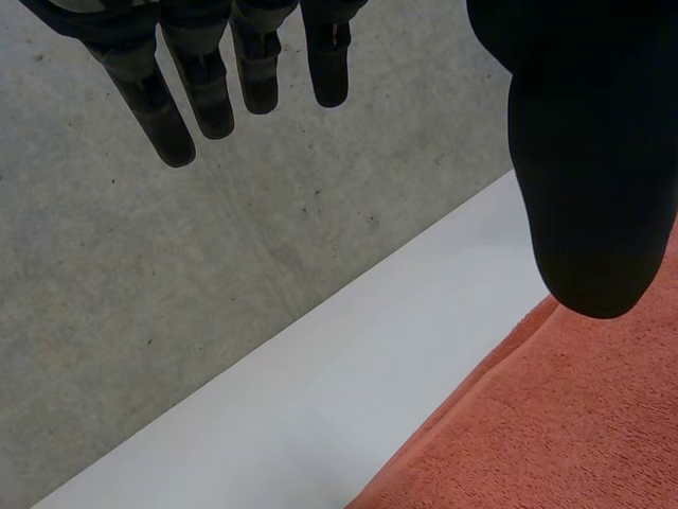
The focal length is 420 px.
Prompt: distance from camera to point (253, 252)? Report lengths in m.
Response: 0.663 meters.

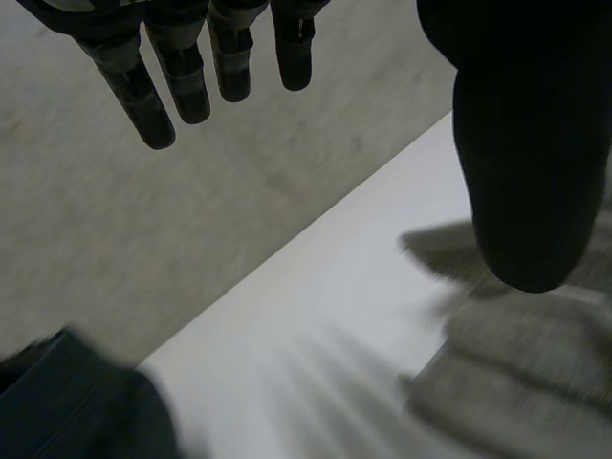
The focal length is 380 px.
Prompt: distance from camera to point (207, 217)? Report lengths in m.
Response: 0.662 meters.

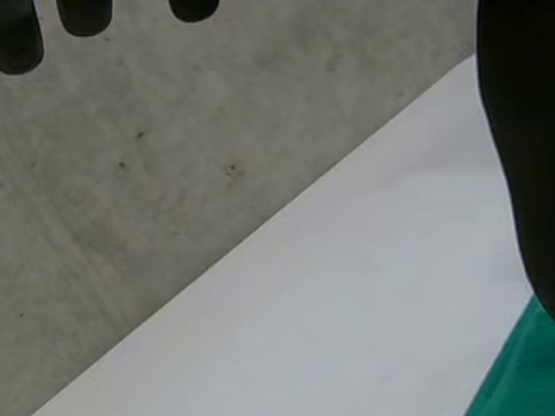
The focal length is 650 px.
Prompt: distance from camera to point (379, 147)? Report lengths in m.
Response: 0.806 meters.

